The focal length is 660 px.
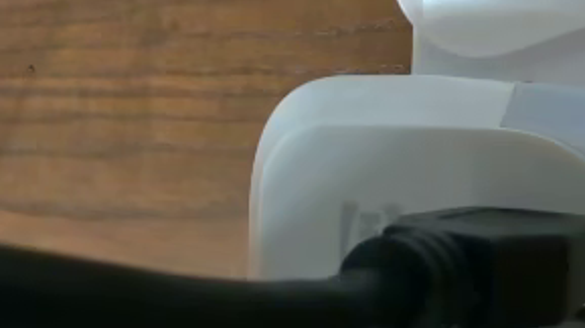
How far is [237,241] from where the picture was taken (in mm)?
173

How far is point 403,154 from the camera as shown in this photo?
0.271 feet

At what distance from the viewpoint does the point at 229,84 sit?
0.174m

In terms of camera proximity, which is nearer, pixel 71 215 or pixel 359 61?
pixel 359 61

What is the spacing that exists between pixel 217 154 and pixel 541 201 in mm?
114

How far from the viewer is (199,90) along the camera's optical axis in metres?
0.179

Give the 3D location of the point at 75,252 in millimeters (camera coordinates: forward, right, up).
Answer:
(203, -64, -27)

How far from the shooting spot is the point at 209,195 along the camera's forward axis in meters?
0.178

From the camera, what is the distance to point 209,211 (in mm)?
178

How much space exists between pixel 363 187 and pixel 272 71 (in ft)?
0.282

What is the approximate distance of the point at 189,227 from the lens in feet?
0.595

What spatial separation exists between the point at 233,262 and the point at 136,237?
33 mm

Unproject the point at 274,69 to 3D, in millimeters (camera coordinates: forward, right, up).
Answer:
(167, -4, 23)

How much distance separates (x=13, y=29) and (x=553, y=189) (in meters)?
0.189

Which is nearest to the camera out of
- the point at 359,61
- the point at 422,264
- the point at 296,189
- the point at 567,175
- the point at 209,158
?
the point at 422,264

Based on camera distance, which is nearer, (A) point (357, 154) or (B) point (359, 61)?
(A) point (357, 154)

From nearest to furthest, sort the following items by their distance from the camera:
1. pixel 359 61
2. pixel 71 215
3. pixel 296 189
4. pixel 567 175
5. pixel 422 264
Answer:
pixel 422 264, pixel 567 175, pixel 296 189, pixel 359 61, pixel 71 215

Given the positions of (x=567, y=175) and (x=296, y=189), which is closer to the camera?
(x=567, y=175)

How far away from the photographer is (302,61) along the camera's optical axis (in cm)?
16.2

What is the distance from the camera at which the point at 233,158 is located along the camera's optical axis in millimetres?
173

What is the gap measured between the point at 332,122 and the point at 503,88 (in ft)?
0.076

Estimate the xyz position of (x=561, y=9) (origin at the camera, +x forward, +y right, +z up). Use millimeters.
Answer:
(102, 43, 25)
